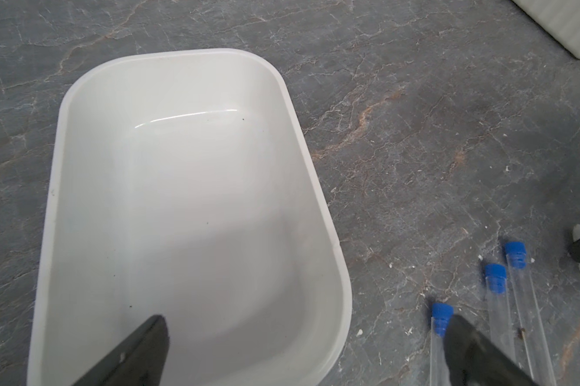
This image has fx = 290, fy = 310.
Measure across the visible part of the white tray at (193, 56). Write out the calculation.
Physical size ≈ 17.2 cm
Opposite edges: (44, 225), (344, 259)
Size in pixels = √((344 − 44)² + (259 − 225)²) = 302 px
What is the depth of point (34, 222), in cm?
22.4
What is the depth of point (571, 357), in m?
0.23
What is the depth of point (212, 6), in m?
0.38
